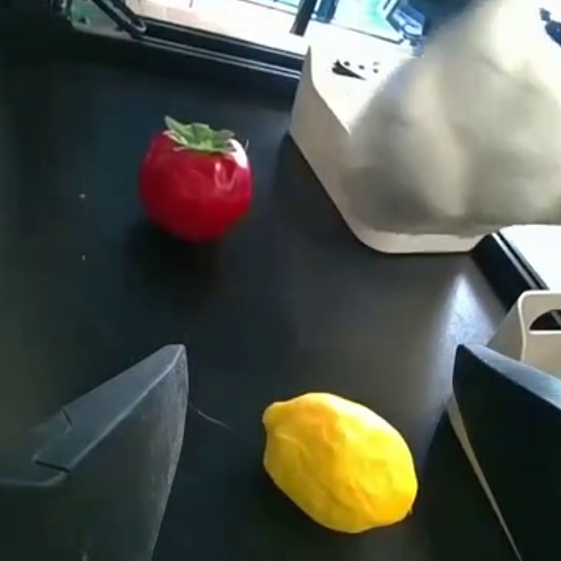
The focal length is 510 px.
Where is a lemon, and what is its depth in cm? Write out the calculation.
Pixel: (340, 458)
Edge pixels: (274, 402), (401, 517)
Apparent span = √((401 − 274)² + (517 − 402)²) = 171 px
True span ≈ 6.8 cm
Distance from the camera = focal length × true span / apparent span = 510 × 6.8 / 171 = 20.3 cm
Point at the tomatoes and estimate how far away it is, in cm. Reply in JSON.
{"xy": [195, 181], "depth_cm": 28.0}
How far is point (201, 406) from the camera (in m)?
0.244
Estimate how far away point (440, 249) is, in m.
0.403
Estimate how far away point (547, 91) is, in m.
0.206
